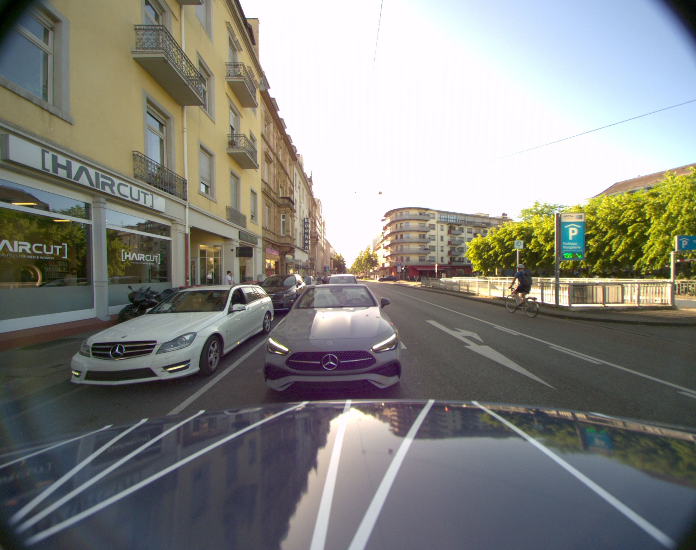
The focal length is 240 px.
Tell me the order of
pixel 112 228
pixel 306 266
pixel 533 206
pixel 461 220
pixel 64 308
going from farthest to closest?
pixel 461 220, pixel 533 206, pixel 306 266, pixel 112 228, pixel 64 308

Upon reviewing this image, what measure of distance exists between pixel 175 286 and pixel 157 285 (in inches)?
74.2

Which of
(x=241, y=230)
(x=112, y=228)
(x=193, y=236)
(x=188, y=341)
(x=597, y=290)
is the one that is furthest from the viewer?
(x=241, y=230)

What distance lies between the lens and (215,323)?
439cm

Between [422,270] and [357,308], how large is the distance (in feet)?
225

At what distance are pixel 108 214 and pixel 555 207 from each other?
176ft

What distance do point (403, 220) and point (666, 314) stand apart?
54852 millimetres

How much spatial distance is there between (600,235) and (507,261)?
10.0 metres

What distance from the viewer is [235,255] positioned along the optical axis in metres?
14.6

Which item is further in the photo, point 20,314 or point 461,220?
point 461,220

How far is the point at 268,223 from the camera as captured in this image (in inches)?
837

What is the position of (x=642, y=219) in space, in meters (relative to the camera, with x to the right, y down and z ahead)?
(19.66, -3.89, 16.41)

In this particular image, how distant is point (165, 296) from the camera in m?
8.27

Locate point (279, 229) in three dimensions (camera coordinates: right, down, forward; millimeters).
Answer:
(-6812, -4679, 23677)

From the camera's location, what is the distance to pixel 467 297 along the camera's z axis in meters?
16.1

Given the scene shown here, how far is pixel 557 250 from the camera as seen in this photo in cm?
1021

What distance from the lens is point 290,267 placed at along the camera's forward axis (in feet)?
98.5

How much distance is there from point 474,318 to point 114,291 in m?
11.8

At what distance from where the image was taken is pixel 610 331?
7.22m

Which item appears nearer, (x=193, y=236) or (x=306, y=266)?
(x=193, y=236)

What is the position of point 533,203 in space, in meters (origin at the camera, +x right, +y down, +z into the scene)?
(30.97, -12.40, 41.21)

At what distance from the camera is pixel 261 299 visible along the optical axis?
6.86 metres
